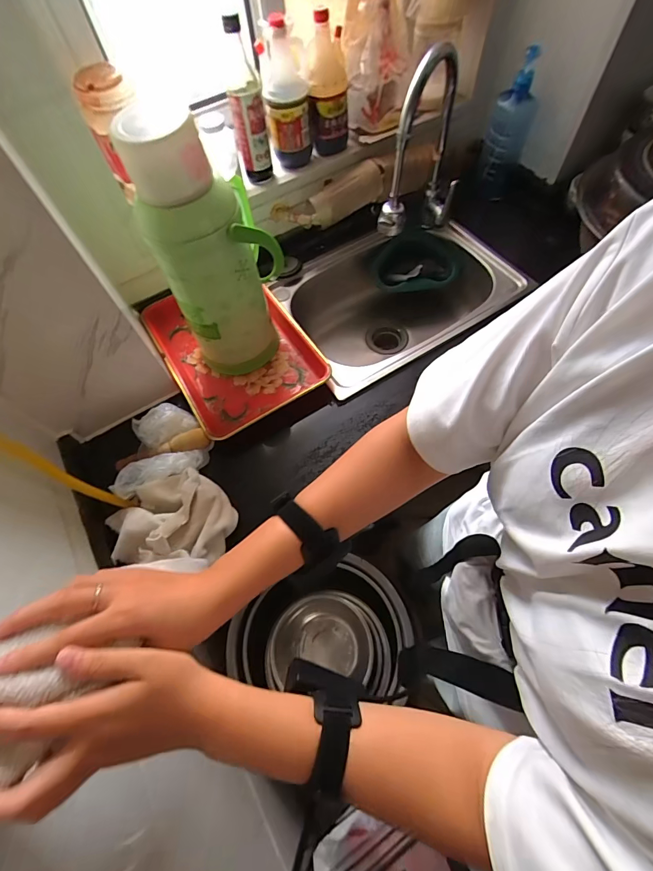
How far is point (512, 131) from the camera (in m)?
0.836
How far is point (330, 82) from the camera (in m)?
0.744
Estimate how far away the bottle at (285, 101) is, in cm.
76.3
